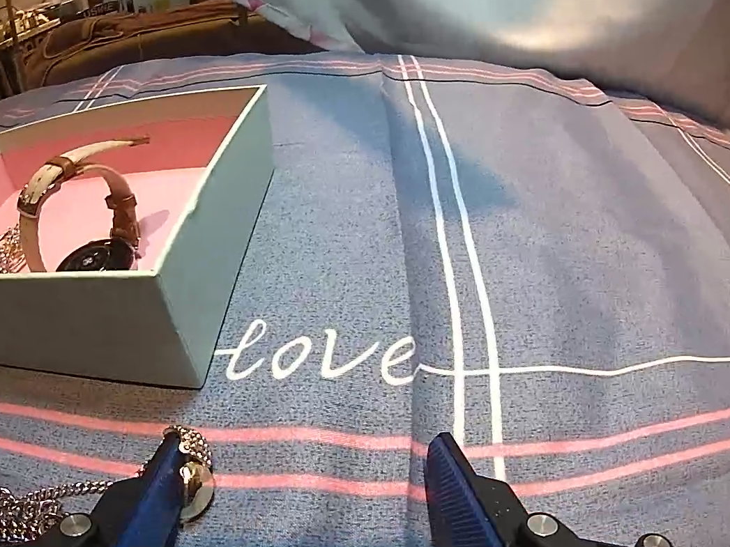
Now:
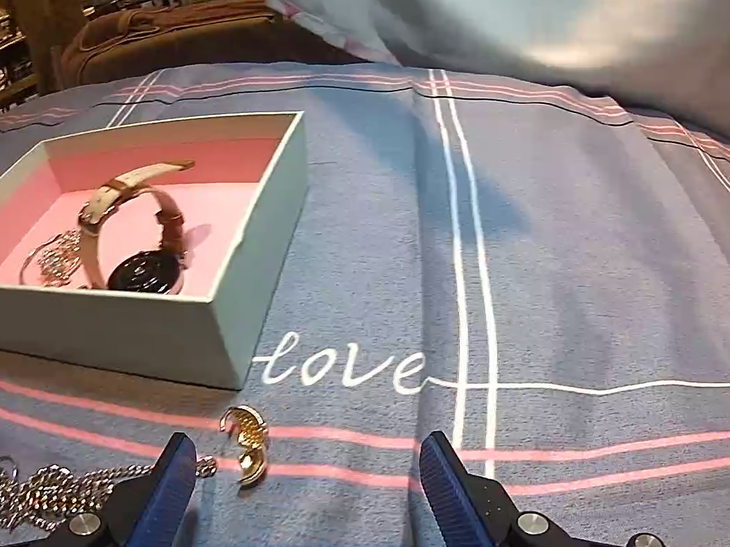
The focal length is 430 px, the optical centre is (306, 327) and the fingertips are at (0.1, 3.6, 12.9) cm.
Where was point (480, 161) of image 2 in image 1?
[457, 139]
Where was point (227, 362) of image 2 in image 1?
[181, 353]
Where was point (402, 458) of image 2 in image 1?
[397, 460]
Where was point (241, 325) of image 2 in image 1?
[197, 309]
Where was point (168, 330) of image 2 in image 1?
[114, 316]
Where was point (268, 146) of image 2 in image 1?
[226, 122]
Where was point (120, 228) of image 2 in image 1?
[69, 219]
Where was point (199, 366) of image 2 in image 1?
[151, 361]
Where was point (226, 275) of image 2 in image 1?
[176, 243]
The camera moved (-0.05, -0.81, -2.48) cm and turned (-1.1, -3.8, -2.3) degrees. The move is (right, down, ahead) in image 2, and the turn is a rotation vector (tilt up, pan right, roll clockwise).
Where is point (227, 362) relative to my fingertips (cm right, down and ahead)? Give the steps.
Same point in image 1: (181, 353)
Lens distortion: small
Without the rotation = (181, 353) rotated by (1.1, 3.8, 2.3) degrees = (211, 340)
Parallax in y = 340 − 362 = -22 px
Pixels from centre = 340 − 327 = 13 px
Depth = (focal length × move down − pixels from centre × move ahead) / parallax = (430 × (-0.81) − 13 × (-2.48)) / (-22) = (-348.3 − (-32.24)) / (-22) = -316.06 / (-22) = 14.4 cm
Right of the camera = (x − centre x) × depth / focal length = (227 − 306) × 14.4 / 430 = -2.6 cm
Down from the camera = (y − centre y) × depth / focal length = (362 − 327) × 14.4 / 430 = 1.2 cm
Offset = (right, down, depth) − fingertips = (-2.6, 1.2, 14.4) − (0.1, 3.6, 12.9) = (-2.7, -2.4, 1.5) cm
If I closed now, would that point be between the fingertips? no
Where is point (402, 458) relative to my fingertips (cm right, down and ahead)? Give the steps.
Same point in image 1: (397, 460)
Lens distortion: small
Without the rotation = (397, 460) rotated by (1.1, 3.8, 2.3) degrees = (421, 457)
Parallax in x = 421 − 402 = 19 px
Pixels from centre = 421 − 306 = 115 px
Depth = (focal length × move right − pixels from centre × move ahead) / parallax = (430 × (-0.05) − 115 × (-2.48)) / 19 = (-21.5 − (-285.2)) / 19 = 263.7 / 19 = 13.9 cm
Right of the camera ≈ 3.3 cm
Down from the camera ≈ 4.5 cm
Offset = (right, down, depth) − fingertips = (3.3, 4.5, 13.9) − (0.1, 3.6, 12.9) = (3.2, 0.9, 1.0) cm
If I closed now, would that point be between the fingertips? maybe
